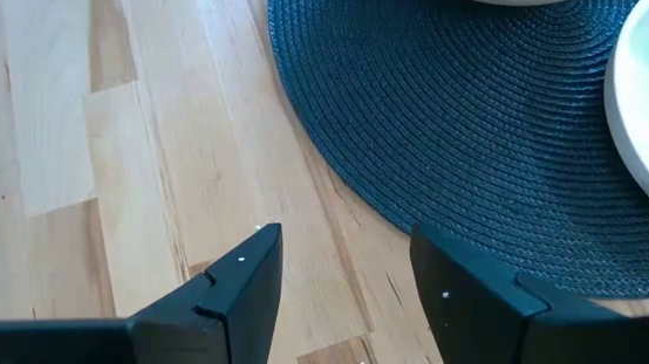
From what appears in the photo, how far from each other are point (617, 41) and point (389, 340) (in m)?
0.211

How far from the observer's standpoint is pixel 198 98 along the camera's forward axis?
0.786 feet

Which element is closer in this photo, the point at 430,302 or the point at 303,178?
the point at 430,302

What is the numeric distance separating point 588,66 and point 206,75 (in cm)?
24.3

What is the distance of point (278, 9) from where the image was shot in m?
0.252

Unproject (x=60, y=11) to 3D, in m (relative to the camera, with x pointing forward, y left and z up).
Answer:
(0.257, 0.186, 0.120)

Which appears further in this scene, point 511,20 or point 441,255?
point 511,20

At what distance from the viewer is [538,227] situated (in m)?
0.215

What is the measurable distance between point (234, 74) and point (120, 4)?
10.2cm

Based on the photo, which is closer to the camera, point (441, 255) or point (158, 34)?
point (441, 255)

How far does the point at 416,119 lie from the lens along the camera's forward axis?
232 mm

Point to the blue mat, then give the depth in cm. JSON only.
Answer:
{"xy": [452, 125], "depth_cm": 23.0}

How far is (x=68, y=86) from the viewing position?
243 millimetres

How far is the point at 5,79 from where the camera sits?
24.5cm

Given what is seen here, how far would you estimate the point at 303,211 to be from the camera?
8.73 inches

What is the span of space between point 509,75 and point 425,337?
16.6 cm

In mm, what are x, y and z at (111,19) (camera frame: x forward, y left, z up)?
(255, 147, 112)

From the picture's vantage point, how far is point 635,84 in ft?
0.727
